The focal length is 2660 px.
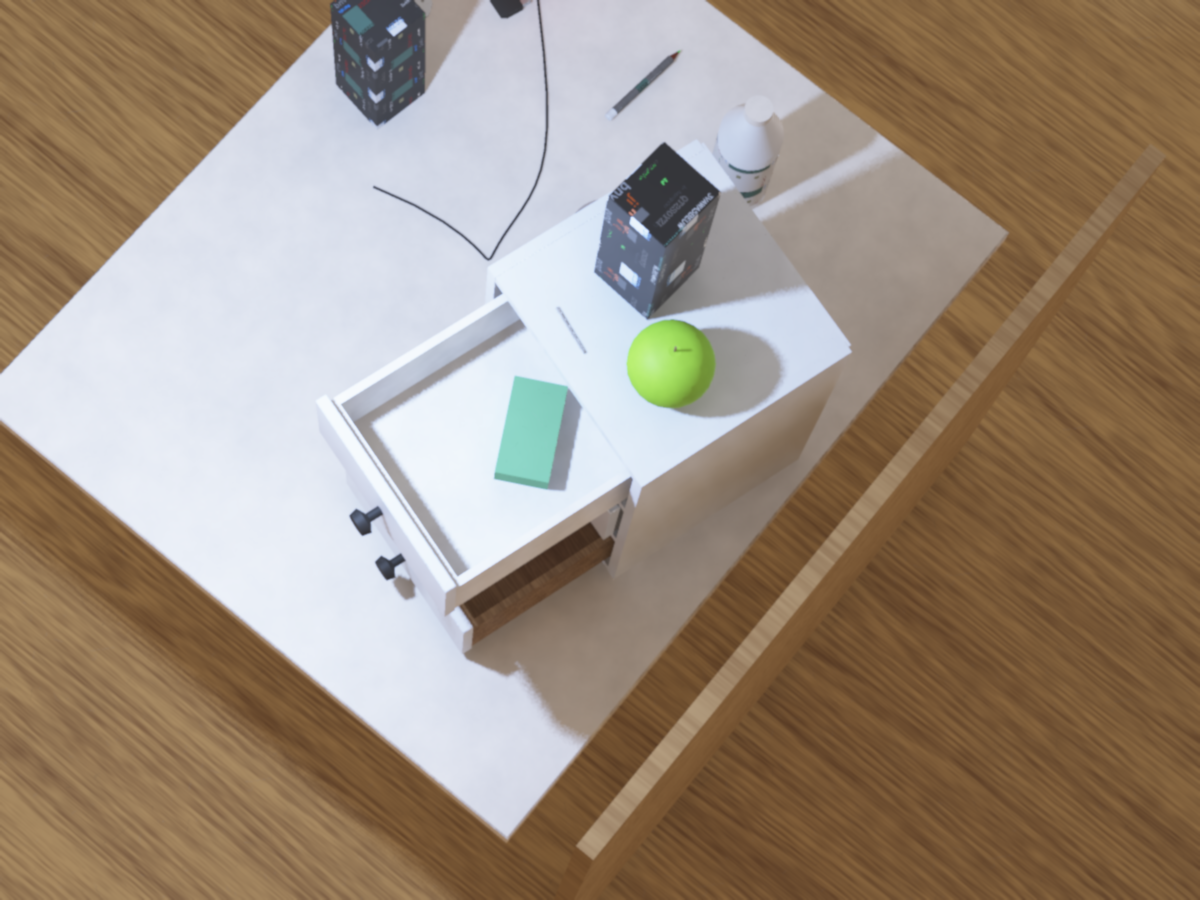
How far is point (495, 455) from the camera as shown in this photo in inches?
102.62

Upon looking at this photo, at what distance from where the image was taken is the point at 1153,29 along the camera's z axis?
149.91 inches

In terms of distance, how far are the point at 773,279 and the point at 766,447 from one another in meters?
0.223

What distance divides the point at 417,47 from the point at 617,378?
53.7 cm

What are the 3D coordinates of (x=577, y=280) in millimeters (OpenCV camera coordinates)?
(-21, -162, 2540)

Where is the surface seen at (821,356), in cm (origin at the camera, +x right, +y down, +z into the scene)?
(21.1, -8.9, 253.4)

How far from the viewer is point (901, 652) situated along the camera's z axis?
11.573 ft

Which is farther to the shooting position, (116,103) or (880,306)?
(116,103)

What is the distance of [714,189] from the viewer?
2363 millimetres

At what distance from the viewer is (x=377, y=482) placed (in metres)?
2.486

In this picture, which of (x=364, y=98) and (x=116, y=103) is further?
(x=116, y=103)

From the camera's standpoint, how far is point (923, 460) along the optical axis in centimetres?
264.9

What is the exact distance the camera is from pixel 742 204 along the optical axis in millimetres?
2573

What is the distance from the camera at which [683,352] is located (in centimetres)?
244.6

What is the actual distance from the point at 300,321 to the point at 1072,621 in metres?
1.217

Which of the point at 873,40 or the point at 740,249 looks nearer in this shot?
the point at 740,249

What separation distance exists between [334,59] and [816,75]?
103.5 centimetres
